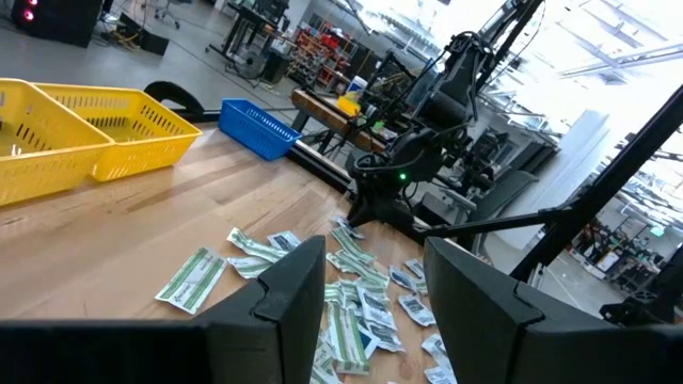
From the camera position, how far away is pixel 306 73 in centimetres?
422.3

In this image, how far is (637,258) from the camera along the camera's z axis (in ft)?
12.278

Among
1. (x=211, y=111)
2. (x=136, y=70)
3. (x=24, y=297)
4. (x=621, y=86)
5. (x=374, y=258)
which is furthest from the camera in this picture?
(x=621, y=86)

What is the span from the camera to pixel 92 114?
0.413 m

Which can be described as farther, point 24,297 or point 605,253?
point 605,253

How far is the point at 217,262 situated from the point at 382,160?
326mm

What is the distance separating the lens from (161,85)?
0.596 meters

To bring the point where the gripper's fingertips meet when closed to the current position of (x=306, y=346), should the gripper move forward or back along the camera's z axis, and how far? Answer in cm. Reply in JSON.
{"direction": "back", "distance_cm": 2.8}

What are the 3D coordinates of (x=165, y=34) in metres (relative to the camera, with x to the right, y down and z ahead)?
(-2.085, -1.885, 4.023)

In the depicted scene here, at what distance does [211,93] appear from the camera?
3.480 m

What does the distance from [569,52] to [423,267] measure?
171.60 inches

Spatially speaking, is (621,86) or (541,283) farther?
(621,86)

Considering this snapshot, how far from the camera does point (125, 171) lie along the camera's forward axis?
37.8 cm

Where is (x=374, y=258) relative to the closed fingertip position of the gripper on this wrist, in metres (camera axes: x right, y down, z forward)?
(0.040, 0.085, 0.461)

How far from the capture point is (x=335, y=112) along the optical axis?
1.734 m

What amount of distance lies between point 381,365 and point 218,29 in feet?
17.189

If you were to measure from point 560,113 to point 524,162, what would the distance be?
56.86 inches

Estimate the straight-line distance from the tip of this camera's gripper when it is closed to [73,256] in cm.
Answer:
27.8

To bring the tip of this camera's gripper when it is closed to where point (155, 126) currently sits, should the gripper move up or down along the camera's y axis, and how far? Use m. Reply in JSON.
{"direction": "up", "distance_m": 0.113}

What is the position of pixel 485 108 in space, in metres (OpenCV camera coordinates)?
(1.677, -1.033, 4.092)

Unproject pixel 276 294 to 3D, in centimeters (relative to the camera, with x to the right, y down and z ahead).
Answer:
(-1.3, 1.9, 6.7)

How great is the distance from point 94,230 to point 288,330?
0.318 m

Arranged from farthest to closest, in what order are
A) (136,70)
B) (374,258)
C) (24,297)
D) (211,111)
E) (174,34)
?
(174,34) → (136,70) → (211,111) → (374,258) → (24,297)

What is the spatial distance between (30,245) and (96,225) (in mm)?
55

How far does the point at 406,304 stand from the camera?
492 millimetres

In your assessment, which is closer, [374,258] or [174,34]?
[374,258]

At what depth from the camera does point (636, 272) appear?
3751mm
